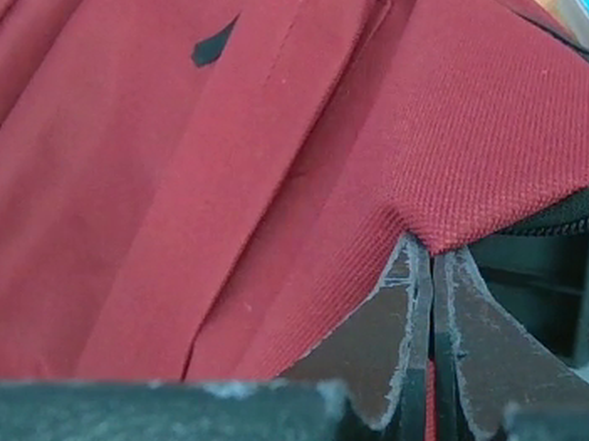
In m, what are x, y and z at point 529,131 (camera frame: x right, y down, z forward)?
(0.048, -0.018, 0.143)

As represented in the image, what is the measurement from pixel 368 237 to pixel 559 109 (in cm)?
4.8

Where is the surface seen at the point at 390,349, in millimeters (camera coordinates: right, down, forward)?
(12, 15, 88)

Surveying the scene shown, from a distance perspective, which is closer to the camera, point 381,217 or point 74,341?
point 381,217

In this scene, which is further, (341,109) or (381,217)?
(341,109)

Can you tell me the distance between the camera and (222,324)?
1.181 ft

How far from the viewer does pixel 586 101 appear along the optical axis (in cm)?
14.6

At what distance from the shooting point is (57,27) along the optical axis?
1.285ft

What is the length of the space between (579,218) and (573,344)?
92 mm

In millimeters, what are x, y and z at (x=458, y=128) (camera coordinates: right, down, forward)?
(34, -19, 146)

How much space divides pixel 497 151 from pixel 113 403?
11.7cm

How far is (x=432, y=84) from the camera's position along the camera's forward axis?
155 mm

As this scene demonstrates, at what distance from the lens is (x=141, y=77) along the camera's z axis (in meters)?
0.397

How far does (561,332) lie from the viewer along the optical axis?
0.227m

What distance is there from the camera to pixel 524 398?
0.232ft

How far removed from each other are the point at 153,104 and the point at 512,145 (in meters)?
0.283

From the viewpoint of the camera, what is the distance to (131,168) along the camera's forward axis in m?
0.393

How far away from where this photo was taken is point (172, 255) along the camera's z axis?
373mm

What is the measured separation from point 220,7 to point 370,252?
270 mm

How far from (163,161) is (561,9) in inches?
9.48
